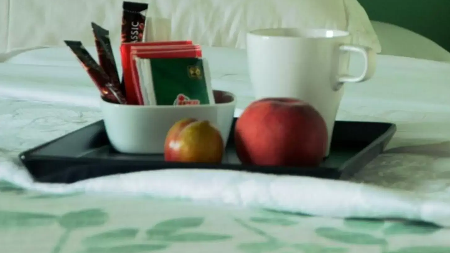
From the image, the width of the white coffee mug near <305, 67> is estimated at 3.7 inches.
In reality, between the black tray near <109, 160> and the white ceramic bowl near <159, 122>, the bigger object is the black tray.
Looking through the camera, the white coffee mug near <305, 67> is about 43.9 inches away.
